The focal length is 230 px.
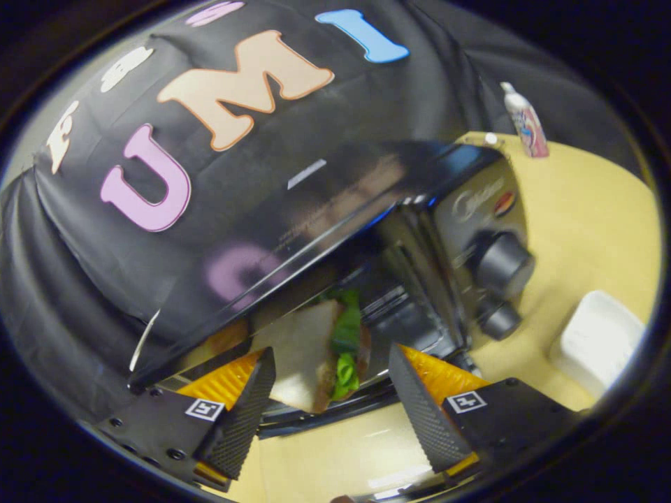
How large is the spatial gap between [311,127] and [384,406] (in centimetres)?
58.8

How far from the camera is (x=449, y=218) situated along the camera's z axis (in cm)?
7.8

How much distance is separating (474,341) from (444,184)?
0.158 metres

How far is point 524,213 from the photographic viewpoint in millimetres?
88

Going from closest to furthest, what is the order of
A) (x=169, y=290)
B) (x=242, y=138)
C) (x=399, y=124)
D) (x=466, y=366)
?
(x=466, y=366) < (x=242, y=138) < (x=399, y=124) < (x=169, y=290)

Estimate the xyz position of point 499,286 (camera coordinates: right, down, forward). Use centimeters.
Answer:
(8.2, 1.9, 9.2)

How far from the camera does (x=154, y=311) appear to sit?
61.0 centimetres

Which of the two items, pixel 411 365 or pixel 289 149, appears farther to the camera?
pixel 289 149

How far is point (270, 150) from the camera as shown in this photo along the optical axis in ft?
1.548

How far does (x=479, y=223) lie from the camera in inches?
3.28

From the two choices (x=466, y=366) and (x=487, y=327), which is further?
(x=466, y=366)

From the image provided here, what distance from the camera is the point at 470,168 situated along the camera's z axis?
0.233 ft

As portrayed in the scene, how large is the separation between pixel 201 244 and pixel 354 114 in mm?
559

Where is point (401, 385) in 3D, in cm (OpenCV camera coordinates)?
(3.7, 8.4, 10.1)

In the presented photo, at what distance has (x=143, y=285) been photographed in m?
0.559

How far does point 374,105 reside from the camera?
1.487 feet

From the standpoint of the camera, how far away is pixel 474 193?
7.5cm

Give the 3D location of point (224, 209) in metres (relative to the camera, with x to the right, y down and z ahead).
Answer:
(-0.280, -0.126, 0.525)

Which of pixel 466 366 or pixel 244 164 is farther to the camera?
pixel 244 164

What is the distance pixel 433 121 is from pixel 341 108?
0.851 feet

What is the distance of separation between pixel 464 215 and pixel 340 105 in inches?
20.82

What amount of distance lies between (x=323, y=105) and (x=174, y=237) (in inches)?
21.86

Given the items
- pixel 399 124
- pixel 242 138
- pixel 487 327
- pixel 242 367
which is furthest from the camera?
pixel 399 124
